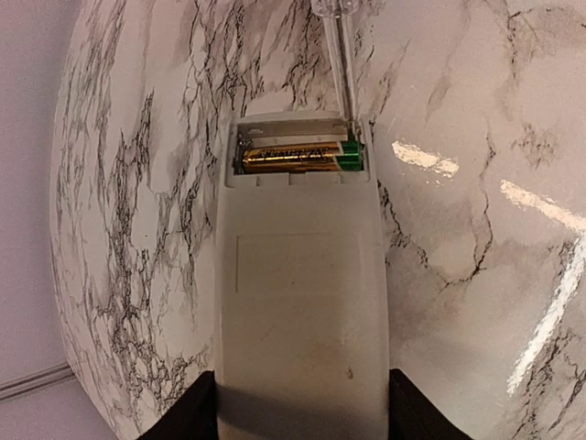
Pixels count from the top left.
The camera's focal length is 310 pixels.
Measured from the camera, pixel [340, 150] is 4.0 inches away.
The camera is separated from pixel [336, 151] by 4.0 inches.
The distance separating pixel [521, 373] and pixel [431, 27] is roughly 5.8 inches.
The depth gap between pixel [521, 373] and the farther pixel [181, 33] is 3.3 inches.
